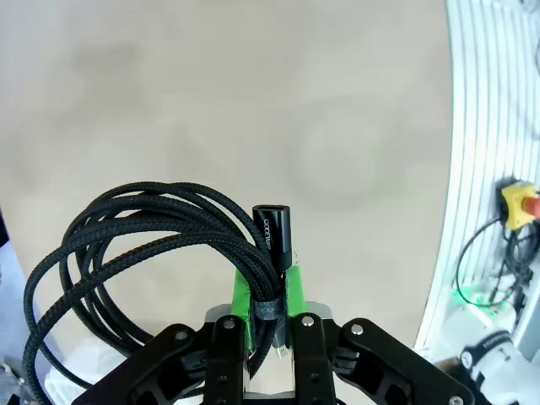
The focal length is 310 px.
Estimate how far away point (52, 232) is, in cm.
33.2
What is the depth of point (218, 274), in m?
0.358
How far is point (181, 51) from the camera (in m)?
0.269
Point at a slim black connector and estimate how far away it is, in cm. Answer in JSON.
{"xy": [277, 234], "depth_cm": 13.6}
